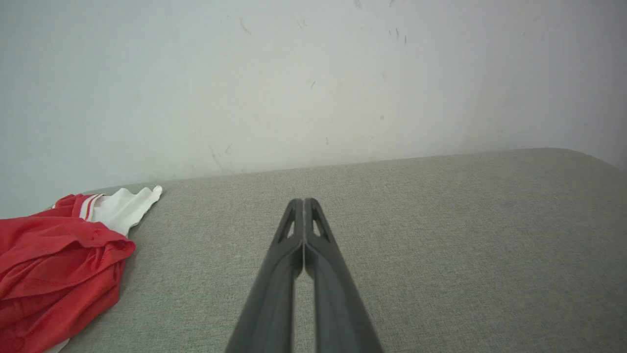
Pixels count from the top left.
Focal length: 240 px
The depth of the point at (x=207, y=314) is 218 mm.
Going straight from the point at (x=207, y=314) to the point at (x=467, y=156) covers 503 mm.
From the camera's viewpoint, the closer of the point at (x=518, y=70) and the point at (x=373, y=234) is the point at (x=373, y=234).
The distance from the camera to the point at (x=151, y=336) is 204 mm.
Measured from the camera, the point at (x=362, y=98) is 523 mm away.
